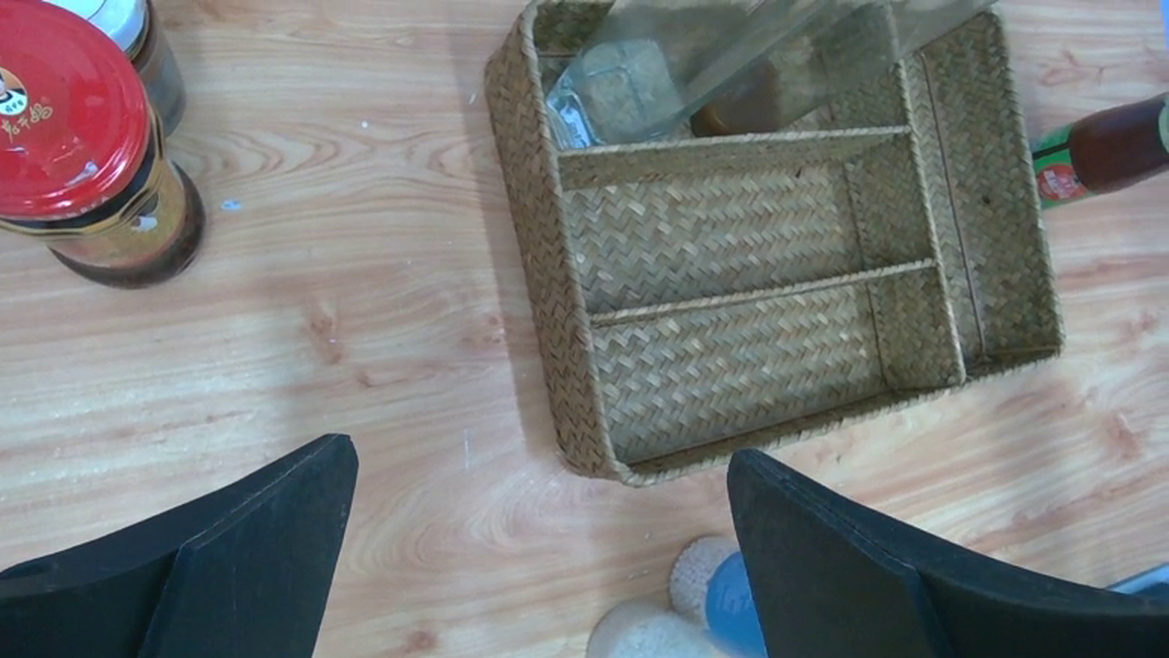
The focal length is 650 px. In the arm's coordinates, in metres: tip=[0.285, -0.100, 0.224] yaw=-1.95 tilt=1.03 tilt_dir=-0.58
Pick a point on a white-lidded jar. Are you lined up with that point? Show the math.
White-lidded jar: at (168, 91)
Where the gripper would land if lowered straight down: (413, 445)
Error right in the image: about -0.123 m
Error up in the image: about 0.154 m
Image right, in the arm's axes = (cos(yaw), sin(yaw)) = (cos(-1.95), sin(-1.95)) = (-0.370, -0.929)
Image up, in the arm's axes = (-sin(yaw), cos(yaw)) = (0.929, -0.370)
Move = error right * image right + error up * image up = -0.123 * (-0.370, -0.929) + 0.154 * (0.929, -0.370) = (0.189, 0.057) m
New position = tip + move = (0.285, -0.100) + (0.189, 0.057) = (0.474, -0.043) m
Length of the move = sqrt(0.189^2 + 0.057^2) = 0.197 m
Lined up (within 0.02 m)? 0.197 >= 0.02, so no
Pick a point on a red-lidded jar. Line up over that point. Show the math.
Red-lidded jar: at (24, 124)
Where the gripper would land if lowered straight down: (413, 445)
Error right in the image: about -0.134 m
Error up in the image: about 0.089 m
Image right, in the arm's axes = (cos(yaw), sin(yaw)) = (cos(-1.95), sin(-1.95)) = (-0.370, -0.929)
Image up, in the arm's axes = (-sin(yaw), cos(yaw)) = (0.929, -0.370)
Move = error right * image right + error up * image up = -0.134 * (-0.370, -0.929) + 0.089 * (0.929, -0.370) = (0.132, 0.092) m
New position = tip + move = (0.285, -0.100) + (0.132, 0.092) = (0.417, -0.008) m
Length of the move = sqrt(0.132^2 + 0.092^2) = 0.161 m
Lined up to begin with (within 0.02 m)? 0.161 >= 0.02, so no
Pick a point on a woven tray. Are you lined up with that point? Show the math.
Woven tray: at (837, 237)
Where the gripper would land if lowered straight down: (413, 445)
Error right in the image: about 0.286 m
Error up in the image: about 0.149 m
Image right, in the arm's axes = (cos(yaw), sin(yaw)) = (cos(-1.95), sin(-1.95)) = (-0.370, -0.929)
Image up, in the arm's axes = (-sin(yaw), cos(yaw)) = (0.929, -0.370)
Move = error right * image right + error up * image up = 0.286 * (-0.370, -0.929) + 0.149 * (0.929, -0.370) = (0.033, -0.321) m
New position = tip + move = (0.285, -0.100) + (0.033, -0.321) = (0.318, -0.421) m
Length of the move = sqrt(0.033^2 + (-0.321)^2) = 0.323 m
Lined up (within 0.02 m)? 0.323 >= 0.02, so no
